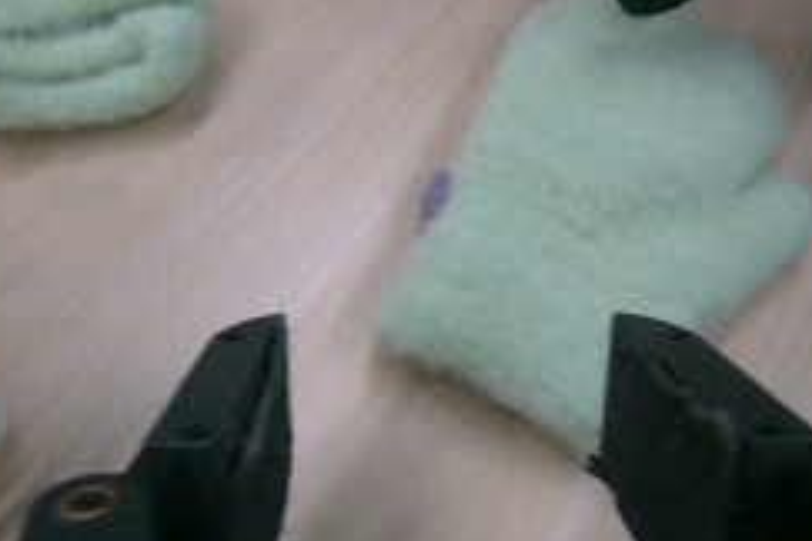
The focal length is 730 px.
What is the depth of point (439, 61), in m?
0.193
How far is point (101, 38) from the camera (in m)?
0.159
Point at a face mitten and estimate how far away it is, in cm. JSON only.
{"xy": [609, 205], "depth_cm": 14.9}
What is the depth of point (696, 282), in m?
0.147
